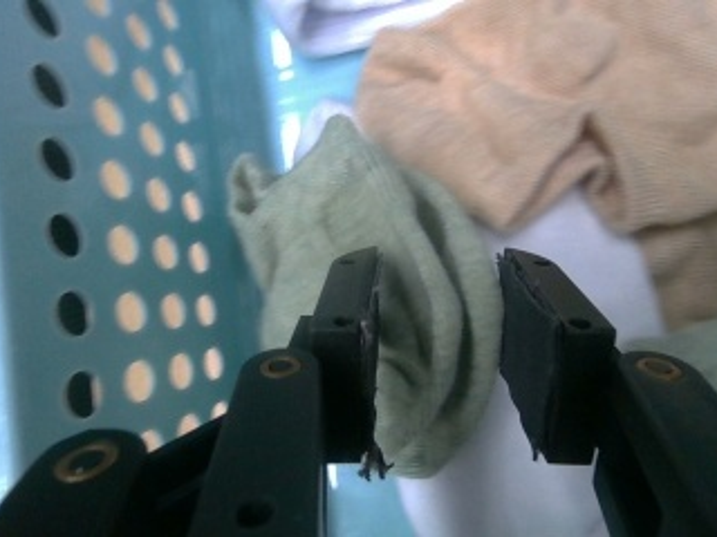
- deeper object, the green sock @ x=422, y=278 vs the tan sock @ x=592, y=101: The tan sock
- viewer distance to the surface at x=184, y=256: 13 cm
- camera-nearest of the surface at x=489, y=72 and the surface at x=261, y=77: The surface at x=489, y=72
- the surface at x=552, y=173 z-depth: 12 cm
